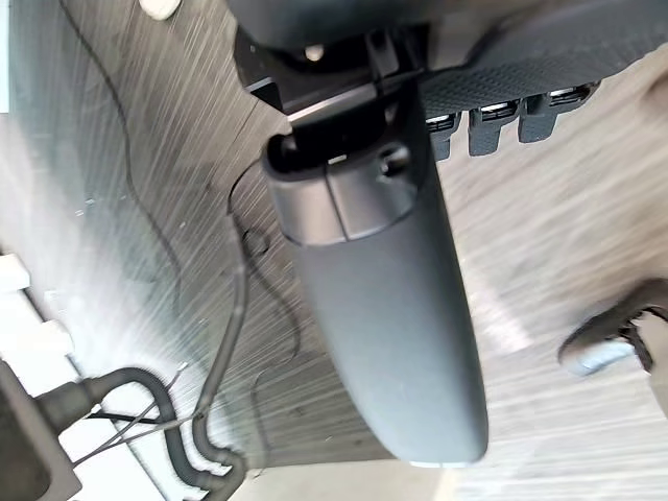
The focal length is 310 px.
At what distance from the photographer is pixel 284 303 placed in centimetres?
79.8

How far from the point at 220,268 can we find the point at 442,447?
0.85 m

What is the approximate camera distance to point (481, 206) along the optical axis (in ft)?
1.85

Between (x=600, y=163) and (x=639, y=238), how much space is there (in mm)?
135

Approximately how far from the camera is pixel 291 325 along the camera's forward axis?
81.0 cm

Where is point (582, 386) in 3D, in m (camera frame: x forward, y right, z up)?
(0.591, 0.454, -0.248)

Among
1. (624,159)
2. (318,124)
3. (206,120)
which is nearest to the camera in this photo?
(318,124)

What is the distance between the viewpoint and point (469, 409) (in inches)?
2.76

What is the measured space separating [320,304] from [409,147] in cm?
3.2

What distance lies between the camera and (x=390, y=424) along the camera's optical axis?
0.07 metres

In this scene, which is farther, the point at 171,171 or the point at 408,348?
the point at 171,171

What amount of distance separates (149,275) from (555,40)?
1120 mm

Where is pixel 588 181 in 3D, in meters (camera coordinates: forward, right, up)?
(0.496, 0.389, 0.116)

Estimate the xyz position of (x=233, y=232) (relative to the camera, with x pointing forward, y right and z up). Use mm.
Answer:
(793, -272, 57)

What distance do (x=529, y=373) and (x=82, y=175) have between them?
1.30 m

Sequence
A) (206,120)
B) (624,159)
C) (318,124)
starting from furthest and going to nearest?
(206,120), (624,159), (318,124)

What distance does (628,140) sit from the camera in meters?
0.46

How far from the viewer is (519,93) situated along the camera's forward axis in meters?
0.07

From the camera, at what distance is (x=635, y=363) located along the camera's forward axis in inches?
21.45

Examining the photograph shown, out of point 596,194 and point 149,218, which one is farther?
point 149,218

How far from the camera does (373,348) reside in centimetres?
6.3

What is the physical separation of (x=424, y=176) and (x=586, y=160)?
0.58 m

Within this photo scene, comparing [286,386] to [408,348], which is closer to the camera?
[408,348]
